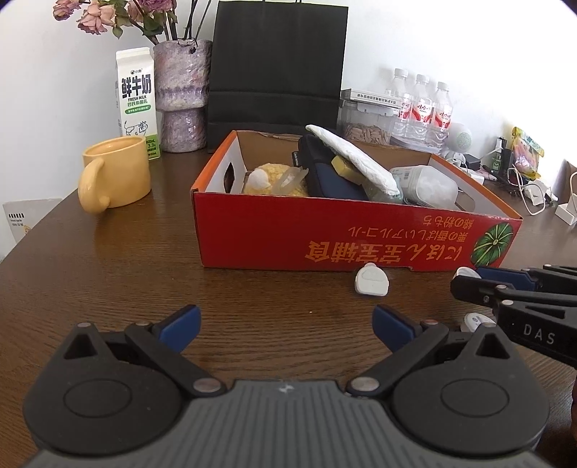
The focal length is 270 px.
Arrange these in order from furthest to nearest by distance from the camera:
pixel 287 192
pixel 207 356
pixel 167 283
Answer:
1. pixel 287 192
2. pixel 167 283
3. pixel 207 356

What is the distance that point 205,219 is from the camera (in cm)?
19.4

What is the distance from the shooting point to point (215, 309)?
18.7 cm

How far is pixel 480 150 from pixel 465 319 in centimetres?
73.1

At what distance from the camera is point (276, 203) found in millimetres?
187

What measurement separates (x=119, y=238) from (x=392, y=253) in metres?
0.272

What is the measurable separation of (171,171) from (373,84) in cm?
49.6

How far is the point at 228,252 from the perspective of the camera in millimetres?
213

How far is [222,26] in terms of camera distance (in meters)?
0.382

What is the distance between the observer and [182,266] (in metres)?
0.223

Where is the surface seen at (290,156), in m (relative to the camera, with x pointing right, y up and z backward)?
(0.005, 0.127, -0.395)

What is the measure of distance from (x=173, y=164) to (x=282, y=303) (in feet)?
1.220

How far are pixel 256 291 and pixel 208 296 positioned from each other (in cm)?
3.8

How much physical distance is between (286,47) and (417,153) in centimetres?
30.9

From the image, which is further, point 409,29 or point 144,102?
point 409,29

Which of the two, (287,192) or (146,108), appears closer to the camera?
(287,192)

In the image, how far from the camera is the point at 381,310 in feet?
0.406

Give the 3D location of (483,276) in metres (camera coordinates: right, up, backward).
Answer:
(0.160, -0.029, -0.176)

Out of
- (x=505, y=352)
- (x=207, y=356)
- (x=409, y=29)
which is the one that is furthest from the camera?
(x=409, y=29)

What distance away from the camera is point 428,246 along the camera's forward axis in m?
0.218

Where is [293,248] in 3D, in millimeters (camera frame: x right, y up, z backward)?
(5, -6, -213)

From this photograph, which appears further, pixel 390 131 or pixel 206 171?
pixel 390 131

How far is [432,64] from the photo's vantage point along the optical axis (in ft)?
1.660
